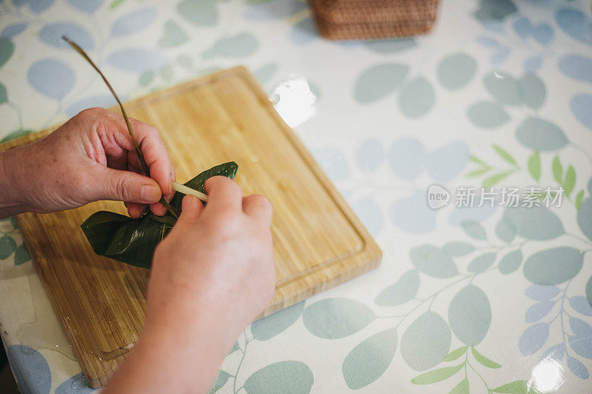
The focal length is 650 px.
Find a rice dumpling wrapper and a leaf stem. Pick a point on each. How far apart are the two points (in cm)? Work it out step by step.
Rice dumpling wrapper: at (143, 228), depth ≈ 60.2 cm
Leaf stem: at (126, 121), depth ≈ 57.8 cm
Difference across the image ≈ 9.6 cm
Depth difference = 60.2 − 57.8 = 2.4 cm
Total distance = √(difference across the image² + depth difference²) = √(9.6² + 2.4²) = 9.9 cm
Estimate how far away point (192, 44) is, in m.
0.873
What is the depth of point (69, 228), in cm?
65.1
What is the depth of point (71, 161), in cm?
59.3
